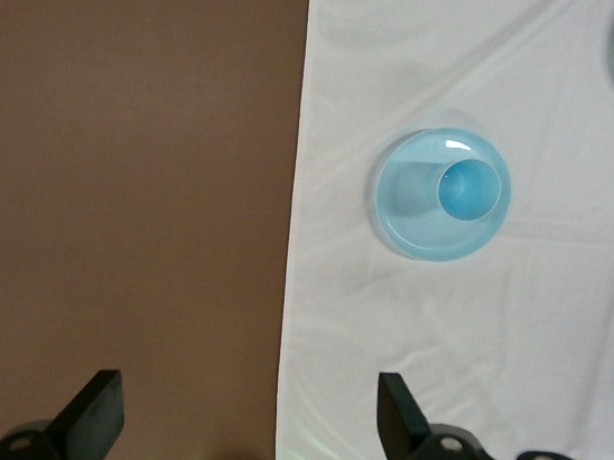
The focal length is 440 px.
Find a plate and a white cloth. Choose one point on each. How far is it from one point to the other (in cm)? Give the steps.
Plate: pixel (426, 234), depth ≈ 61.1 cm
White cloth: pixel (509, 337), depth ≈ 64.4 cm
Difference across the image ≈ 20.6 cm
Depth difference = 64.4 - 61.1 = 3.3 cm
Total distance = sqrt(difference across the image^2 + depth difference^2) = sqrt(20.6^2 + 3.3^2) = 20.9 cm
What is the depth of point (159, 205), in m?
0.619
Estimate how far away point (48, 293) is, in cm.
65.1
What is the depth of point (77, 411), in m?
0.120
